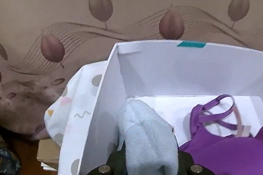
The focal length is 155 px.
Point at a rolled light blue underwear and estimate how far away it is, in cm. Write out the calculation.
Pixel: (149, 150)
Edges: (125, 161), (178, 149)
Size in the image = √((178 - 125)² + (161 - 149)²) = 54 px
Actual size ≈ 3.1 cm
Depth = focal length · actual size / size in the image = 155 · 3.1 / 54 = 8.9 cm
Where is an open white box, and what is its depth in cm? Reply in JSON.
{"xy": [111, 110], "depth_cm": 19.5}
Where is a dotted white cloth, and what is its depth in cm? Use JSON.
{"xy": [72, 110], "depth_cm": 26.9}
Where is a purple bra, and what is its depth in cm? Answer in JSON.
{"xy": [229, 155], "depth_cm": 13.2}
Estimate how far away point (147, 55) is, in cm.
22.6
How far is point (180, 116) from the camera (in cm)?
26.1
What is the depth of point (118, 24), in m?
0.311
